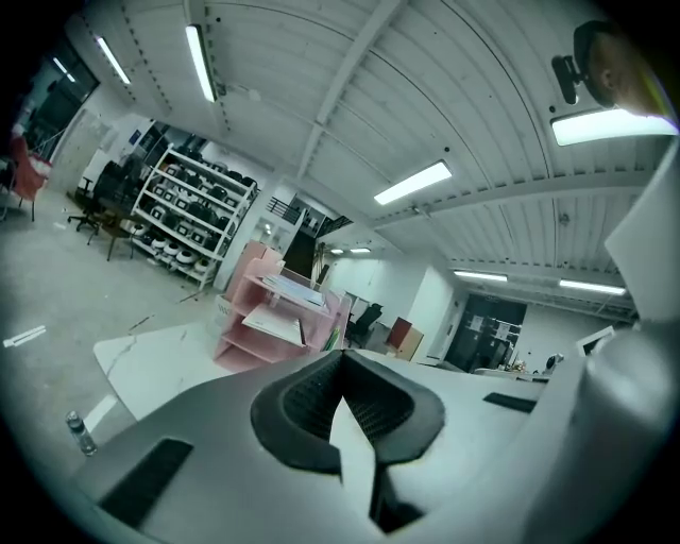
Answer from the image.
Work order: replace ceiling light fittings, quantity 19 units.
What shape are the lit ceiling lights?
They are long, narrow rectangles.
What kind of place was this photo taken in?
A large indoor workshop or warehouse-like office
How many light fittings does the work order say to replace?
The work order says to replace 19 units.
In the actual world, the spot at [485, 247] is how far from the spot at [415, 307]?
It comes to 6.2ft.
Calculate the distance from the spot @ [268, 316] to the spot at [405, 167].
Straight line: 7.9ft.
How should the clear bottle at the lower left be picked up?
Grip it gently around its sides
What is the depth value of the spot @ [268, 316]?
1.4ft, roughly.
